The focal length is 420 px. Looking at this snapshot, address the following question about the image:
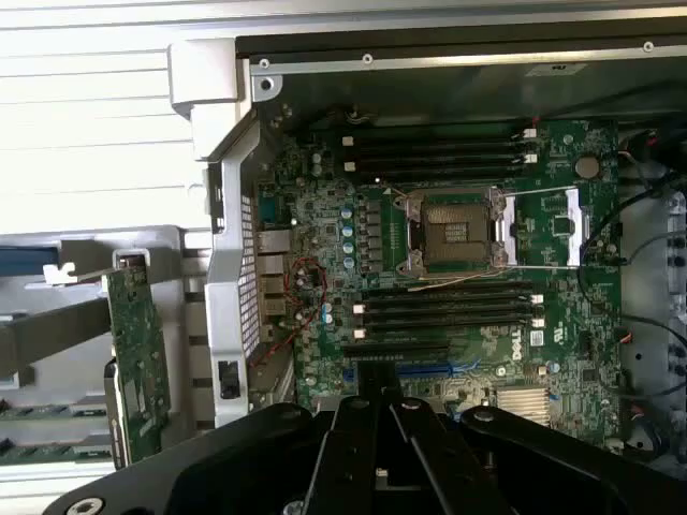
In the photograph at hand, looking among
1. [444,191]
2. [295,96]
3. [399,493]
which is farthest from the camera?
[444,191]

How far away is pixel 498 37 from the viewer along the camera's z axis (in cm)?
20.5

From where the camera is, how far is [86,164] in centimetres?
37.7

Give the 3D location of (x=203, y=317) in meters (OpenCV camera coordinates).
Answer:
(-0.126, 0.049, 0.381)

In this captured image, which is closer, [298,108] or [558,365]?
[298,108]

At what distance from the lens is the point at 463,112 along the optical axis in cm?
32.9

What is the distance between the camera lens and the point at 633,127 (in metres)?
0.352

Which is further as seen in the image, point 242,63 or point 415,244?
point 415,244

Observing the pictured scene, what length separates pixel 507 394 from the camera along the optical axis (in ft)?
1.189

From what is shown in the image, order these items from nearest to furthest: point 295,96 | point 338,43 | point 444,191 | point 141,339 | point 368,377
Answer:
1. point 368,377
2. point 338,43
3. point 295,96
4. point 141,339
5. point 444,191

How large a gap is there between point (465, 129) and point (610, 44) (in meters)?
0.147

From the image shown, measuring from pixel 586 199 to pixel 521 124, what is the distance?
0.085 meters

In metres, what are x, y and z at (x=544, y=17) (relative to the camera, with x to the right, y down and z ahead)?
(0.174, -0.211, 0.359)

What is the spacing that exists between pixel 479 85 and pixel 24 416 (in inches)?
17.50

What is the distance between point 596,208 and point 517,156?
8.2 centimetres

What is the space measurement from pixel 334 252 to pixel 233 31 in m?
0.214

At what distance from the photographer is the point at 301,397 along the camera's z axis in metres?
0.368

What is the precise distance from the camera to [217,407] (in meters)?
0.212

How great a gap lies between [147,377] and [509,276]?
30.9cm

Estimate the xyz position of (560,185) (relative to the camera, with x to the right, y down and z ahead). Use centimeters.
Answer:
(18.5, -6.6, 35.5)

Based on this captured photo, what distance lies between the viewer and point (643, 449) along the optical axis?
0.367 metres

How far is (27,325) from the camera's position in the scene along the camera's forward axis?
0.266 m

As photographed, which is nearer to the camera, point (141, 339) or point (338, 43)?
point (338, 43)
